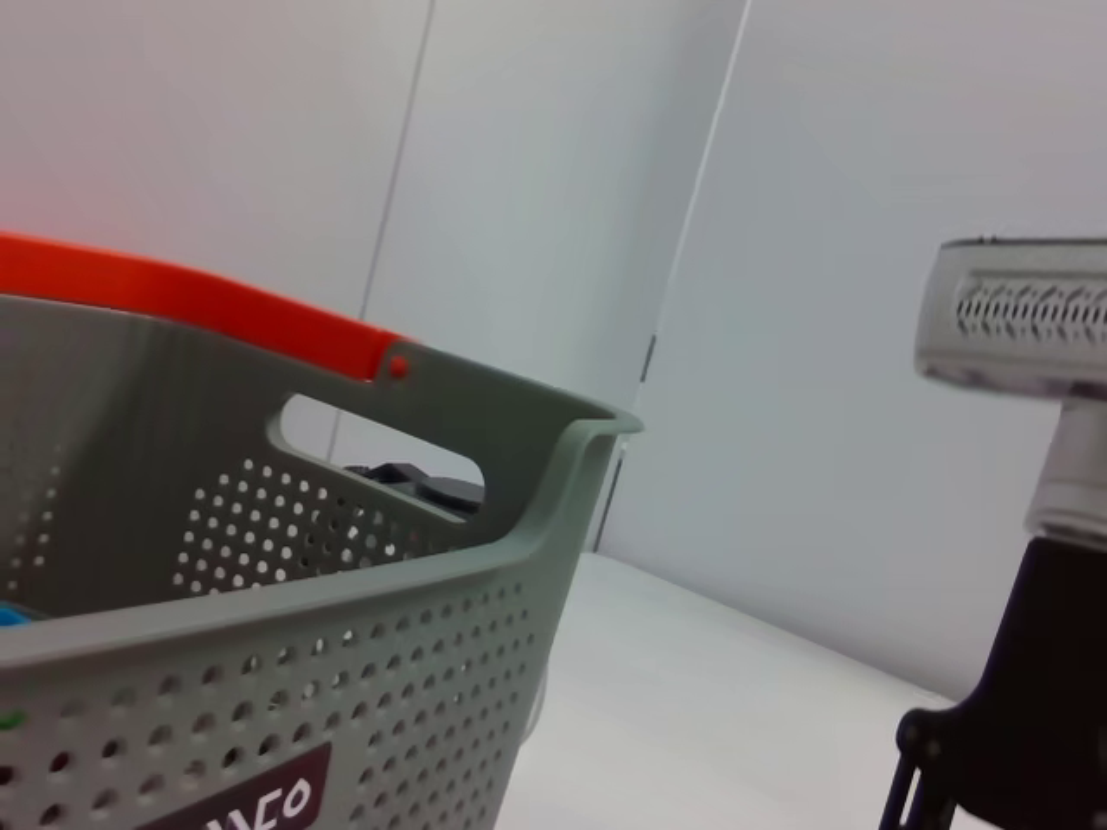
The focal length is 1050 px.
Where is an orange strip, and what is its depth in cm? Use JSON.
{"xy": [44, 268], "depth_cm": 42.8}
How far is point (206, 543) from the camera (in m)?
0.471
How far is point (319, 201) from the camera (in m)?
0.563
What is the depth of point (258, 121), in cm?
51.6
